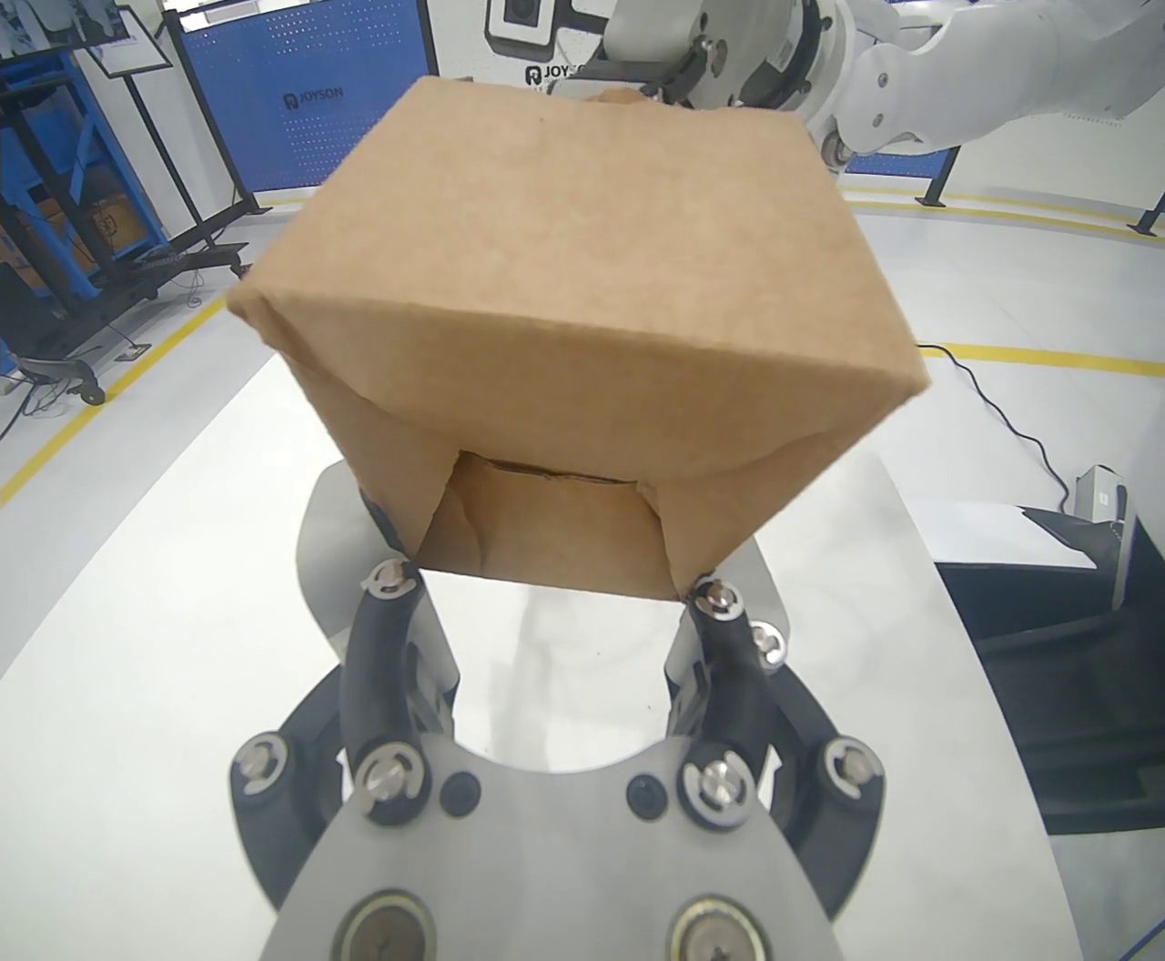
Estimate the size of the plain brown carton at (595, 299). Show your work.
Real size ~ 10.5 cm
Endpoints: (368, 494), (800, 124)
Apparent size = sqrt((800 - 368)**2 + (494 - 124)**2) = 569 px
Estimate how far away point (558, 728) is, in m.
0.224
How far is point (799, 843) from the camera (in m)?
0.063
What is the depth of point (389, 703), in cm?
6.9
